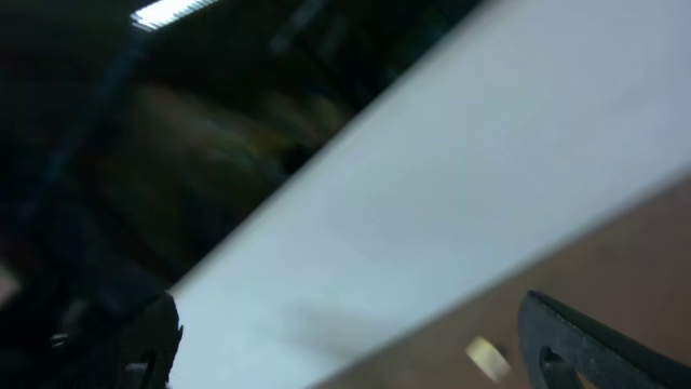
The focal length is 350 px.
Question: Pick the nearer of the spot at (447, 56) and the spot at (41, 158).
Options: the spot at (41, 158) | the spot at (447, 56)
Answer: the spot at (447, 56)

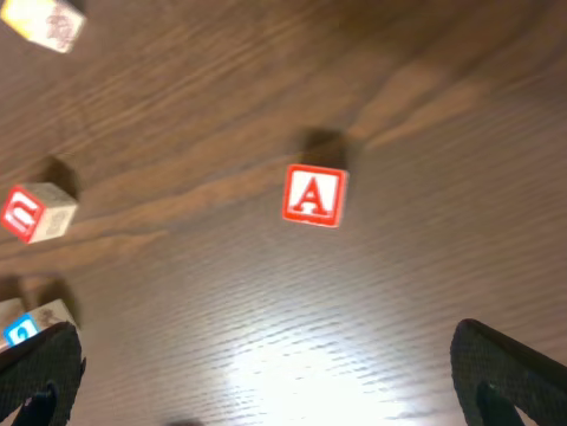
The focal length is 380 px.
Question: Pick the nearer of the spot at (152, 227) and the spot at (418, 169).
Options: the spot at (152, 227) | the spot at (418, 169)
Answer: the spot at (418, 169)

